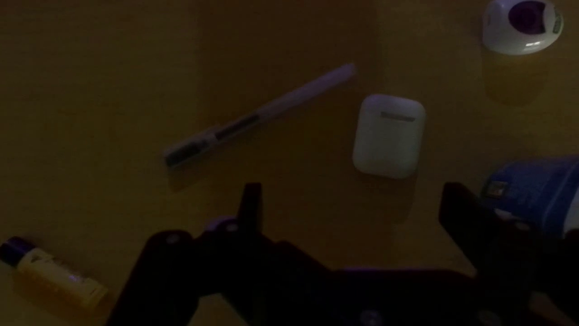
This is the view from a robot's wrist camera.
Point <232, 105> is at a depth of 22.4 cm.
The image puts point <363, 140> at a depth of 21.5 cm.
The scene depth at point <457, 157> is 23.6 cm.
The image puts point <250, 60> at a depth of 22.4 cm.
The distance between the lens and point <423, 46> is 23.2 cm.
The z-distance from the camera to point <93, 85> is 21.8 cm.
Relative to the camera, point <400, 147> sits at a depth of 21.2 cm.
